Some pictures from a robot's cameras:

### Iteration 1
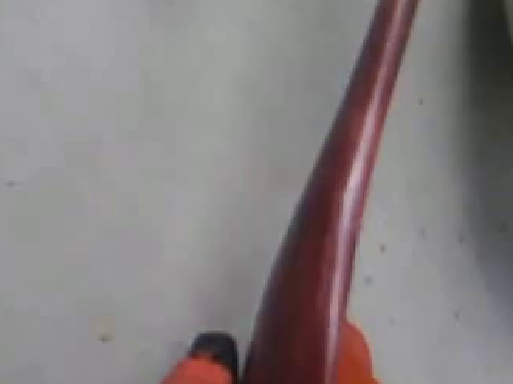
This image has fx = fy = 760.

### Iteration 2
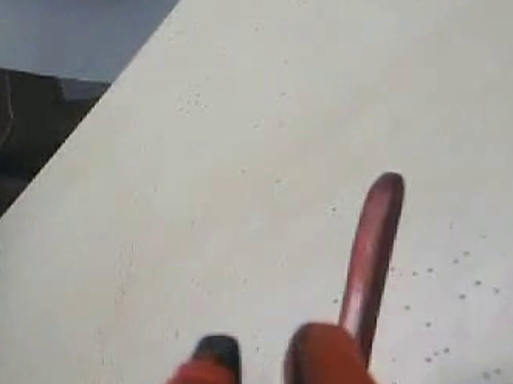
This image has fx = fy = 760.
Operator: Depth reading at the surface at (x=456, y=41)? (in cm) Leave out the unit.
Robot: 28.7
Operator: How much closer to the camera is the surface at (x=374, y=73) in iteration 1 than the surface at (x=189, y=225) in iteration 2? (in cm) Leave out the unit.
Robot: 36.2
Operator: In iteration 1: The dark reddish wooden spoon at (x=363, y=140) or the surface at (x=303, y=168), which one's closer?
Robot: dark reddish wooden spoon at (x=363, y=140)
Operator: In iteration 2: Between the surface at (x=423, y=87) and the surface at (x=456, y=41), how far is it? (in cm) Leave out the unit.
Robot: 2.2
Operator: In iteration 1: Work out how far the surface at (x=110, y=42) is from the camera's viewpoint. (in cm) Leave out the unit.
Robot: 12.8
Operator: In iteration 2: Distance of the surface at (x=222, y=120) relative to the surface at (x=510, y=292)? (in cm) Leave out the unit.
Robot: 23.6
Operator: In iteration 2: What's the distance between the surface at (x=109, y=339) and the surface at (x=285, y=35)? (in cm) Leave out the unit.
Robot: 27.1
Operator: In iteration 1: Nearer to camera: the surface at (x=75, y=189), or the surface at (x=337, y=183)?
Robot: surface at (x=337, y=183)
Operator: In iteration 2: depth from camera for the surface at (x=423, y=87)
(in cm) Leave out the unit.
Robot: 29.8
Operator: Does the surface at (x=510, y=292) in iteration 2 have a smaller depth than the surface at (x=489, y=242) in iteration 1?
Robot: no
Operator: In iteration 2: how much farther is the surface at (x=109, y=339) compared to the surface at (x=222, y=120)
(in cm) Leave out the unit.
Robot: 10.3
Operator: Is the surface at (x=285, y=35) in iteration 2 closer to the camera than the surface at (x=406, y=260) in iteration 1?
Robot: no
